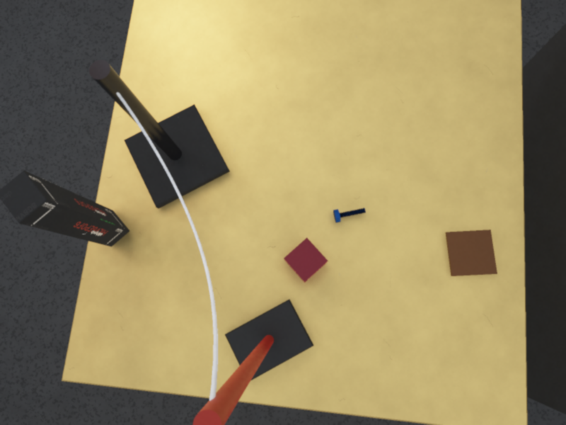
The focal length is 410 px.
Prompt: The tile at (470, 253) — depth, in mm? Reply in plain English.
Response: It's roughly 583 millimeters from the lens.

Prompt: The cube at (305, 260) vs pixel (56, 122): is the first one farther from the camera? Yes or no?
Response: no

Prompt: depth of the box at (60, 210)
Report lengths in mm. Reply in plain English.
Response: The depth is 446 millimeters.

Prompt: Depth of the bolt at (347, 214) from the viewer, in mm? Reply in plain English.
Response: The bolt at (347, 214) sits about 593 millimeters away.

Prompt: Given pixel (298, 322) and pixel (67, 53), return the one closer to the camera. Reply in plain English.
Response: Pixel (298, 322), it seems.

